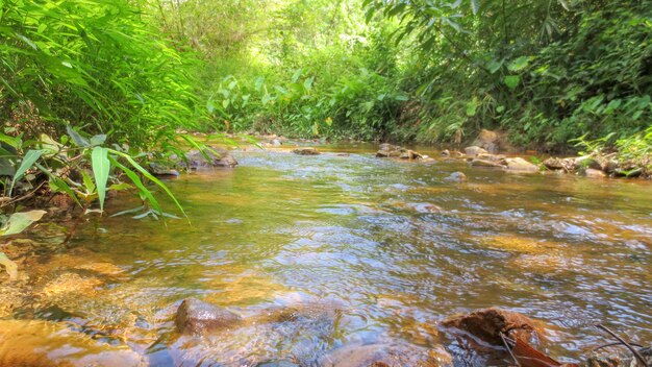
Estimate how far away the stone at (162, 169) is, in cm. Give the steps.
Endpoints: (148, 164), (179, 175)
Actual size: about 23.6 cm
Size in pixels = sqrt((179 - 148)^2 + (175 - 164)^2) = 33 px
Focal length: about 440 px
Distance from the camera = focal length * actual size / size in pixels = 440 * 23.6 / 33 = 314.7 cm
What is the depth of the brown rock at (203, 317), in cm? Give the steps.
Endpoints: (174, 317), (241, 317)
Actual size: about 15.8 cm
Size in pixels = 241 - 174 = 67 px
Distance from the camera = focal length * actual size / size in pixels = 440 * 15.8 / 67 = 103.8 cm
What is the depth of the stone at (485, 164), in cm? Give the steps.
Endpoints: (470, 162), (504, 165)
Actual size: about 36.5 cm
Size in pixels = sqrt((504 - 470)^2 + (165 - 162)^2) = 34 px
Distance from the camera = focal length * actual size / size in pixels = 440 * 36.5 / 34 = 472.4 cm
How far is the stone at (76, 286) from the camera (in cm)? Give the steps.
Endpoints: (45, 285), (103, 283)
Actual size: about 16.1 cm
Size in pixels = sqrt((103 - 45)^2 + (285 - 283)^2) = 58 px
Distance from the camera = focal length * actual size / size in pixels = 440 * 16.1 / 58 = 122.1 cm
